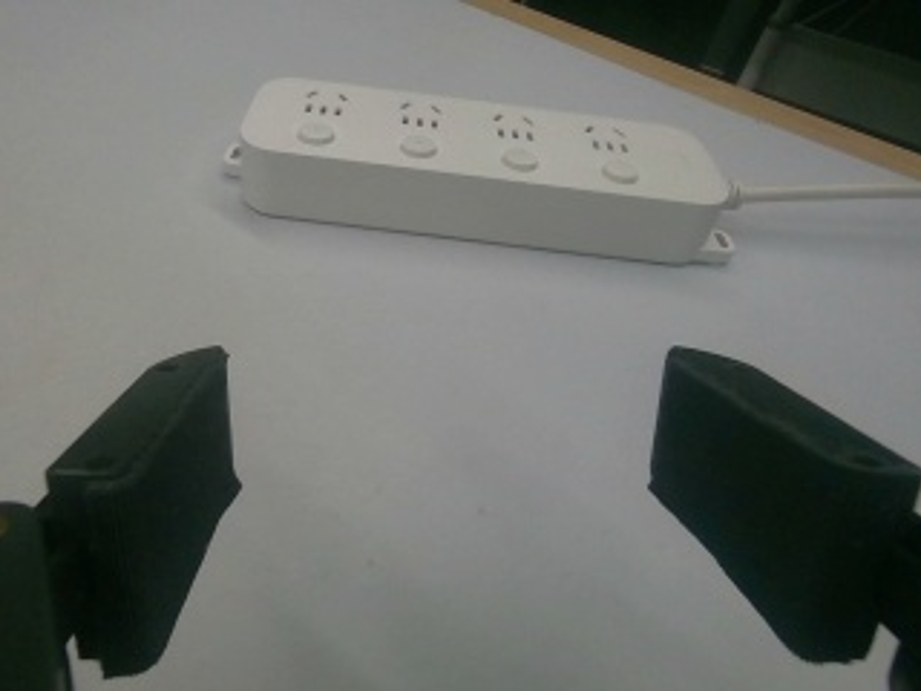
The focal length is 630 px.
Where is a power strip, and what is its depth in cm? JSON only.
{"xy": [427, 165], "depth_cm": 24.3}
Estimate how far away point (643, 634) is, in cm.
15.8
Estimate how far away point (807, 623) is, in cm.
7.1
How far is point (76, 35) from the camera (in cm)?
36.8
